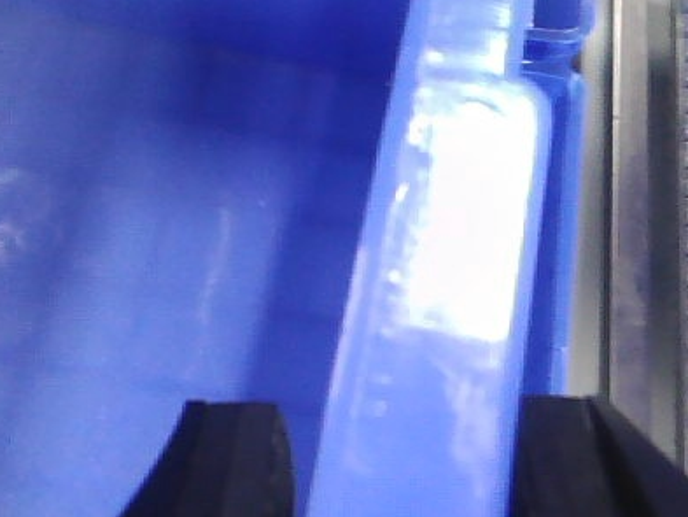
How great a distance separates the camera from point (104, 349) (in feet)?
0.901

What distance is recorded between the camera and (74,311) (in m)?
0.279

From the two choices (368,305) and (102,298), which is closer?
(368,305)

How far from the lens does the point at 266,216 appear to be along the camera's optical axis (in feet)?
0.960

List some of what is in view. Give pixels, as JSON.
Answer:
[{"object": "rack", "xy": [645, 181]}]

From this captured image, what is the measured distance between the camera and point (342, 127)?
0.308m

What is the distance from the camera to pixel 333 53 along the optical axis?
0.301 m

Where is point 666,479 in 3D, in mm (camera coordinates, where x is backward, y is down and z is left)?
(-91, 23, -34)

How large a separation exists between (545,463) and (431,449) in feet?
0.043

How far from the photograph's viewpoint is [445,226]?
11.5cm

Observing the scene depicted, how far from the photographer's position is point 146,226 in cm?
29.0

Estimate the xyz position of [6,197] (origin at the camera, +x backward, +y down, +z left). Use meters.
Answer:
(-0.294, -0.021, 0.112)

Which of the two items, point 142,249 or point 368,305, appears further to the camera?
point 142,249

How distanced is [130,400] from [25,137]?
0.332 feet

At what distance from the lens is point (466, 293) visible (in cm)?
11.1

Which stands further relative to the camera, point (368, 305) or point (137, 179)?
point (137, 179)

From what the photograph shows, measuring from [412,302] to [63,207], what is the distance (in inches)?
8.24

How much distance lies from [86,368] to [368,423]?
188 mm
